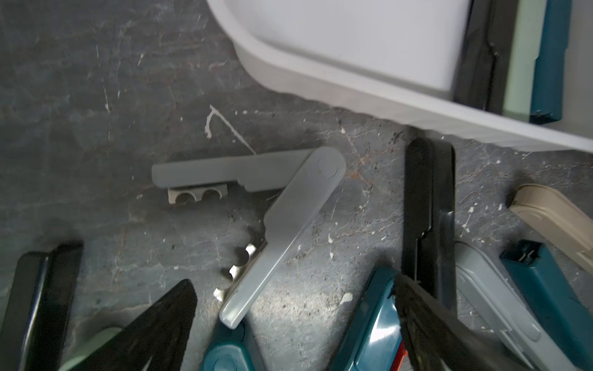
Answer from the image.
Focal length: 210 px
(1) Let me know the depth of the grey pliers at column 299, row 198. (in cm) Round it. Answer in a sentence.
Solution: The depth of the grey pliers at column 299, row 198 is 15 centimeters.
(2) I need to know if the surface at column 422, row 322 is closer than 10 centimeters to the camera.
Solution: Yes
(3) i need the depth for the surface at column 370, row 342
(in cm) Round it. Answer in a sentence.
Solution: Looking through the camera, the surface at column 370, row 342 is about 16 centimeters away.
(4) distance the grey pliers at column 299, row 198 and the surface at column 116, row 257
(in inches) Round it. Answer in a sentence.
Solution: A string stretched from the grey pliers at column 299, row 198 to the surface at column 116, row 257 would measure 6 inches.
